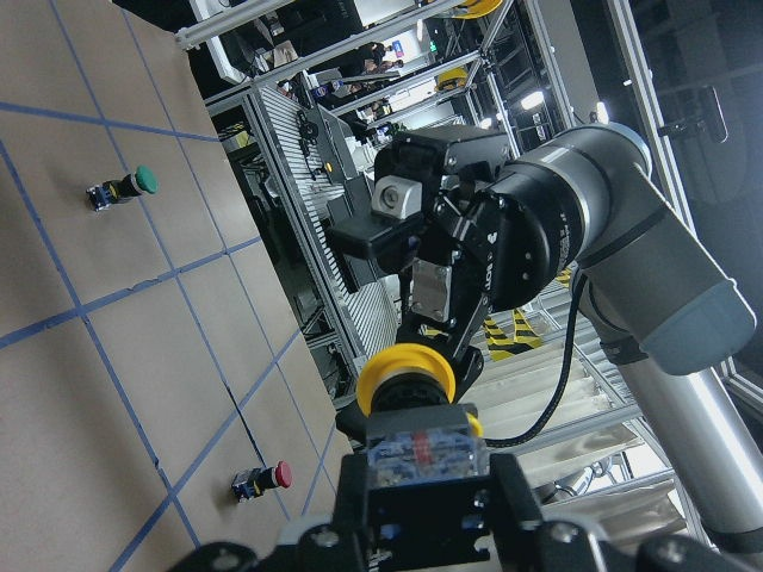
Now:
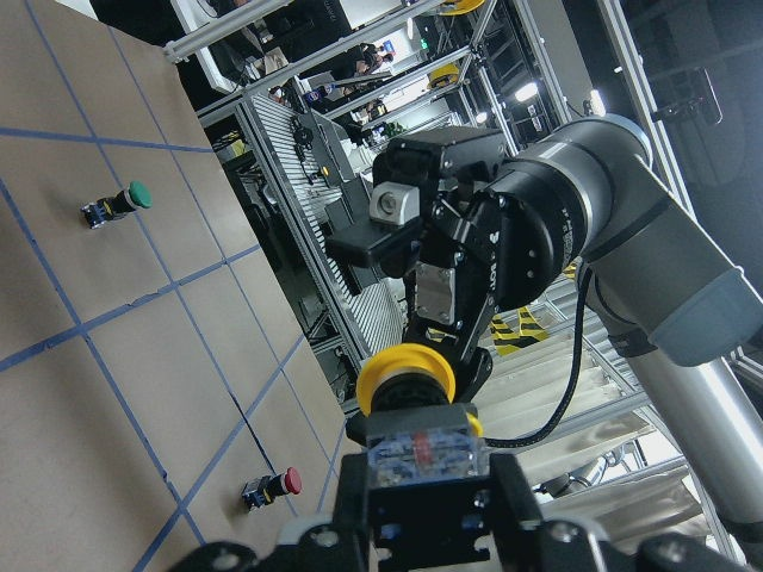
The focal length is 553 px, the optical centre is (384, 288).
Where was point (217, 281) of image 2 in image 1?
[217, 271]
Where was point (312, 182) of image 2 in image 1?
[315, 178]
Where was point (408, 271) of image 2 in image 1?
moved
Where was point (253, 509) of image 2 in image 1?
[242, 500]
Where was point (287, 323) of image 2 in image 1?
[284, 317]
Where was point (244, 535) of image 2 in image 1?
[233, 526]
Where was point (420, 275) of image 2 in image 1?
moved
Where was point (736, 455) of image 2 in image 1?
[729, 471]
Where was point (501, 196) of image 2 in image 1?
moved
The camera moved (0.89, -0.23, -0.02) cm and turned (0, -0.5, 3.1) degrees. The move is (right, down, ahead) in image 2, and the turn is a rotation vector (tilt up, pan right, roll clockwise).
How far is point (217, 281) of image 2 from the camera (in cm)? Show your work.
Match in image 1: (217, 271)
Lens distortion: small
Without the rotation = (217, 271) rotated by (0, 0.5, -3.1) degrees = (222, 280)
Parallax in x = 222 - 217 = 5 px, too small to triangulate
Depth: about 101.6 cm
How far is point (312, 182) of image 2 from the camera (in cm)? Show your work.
Match in image 1: (315, 178)
Lens distortion: small
Without the rotation = (315, 178) rotated by (0, 0.5, -3.1) degrees = (314, 182)
Parallax in x = 314 - 312 = 2 px, too small to triangulate
Depth: about 222.7 cm
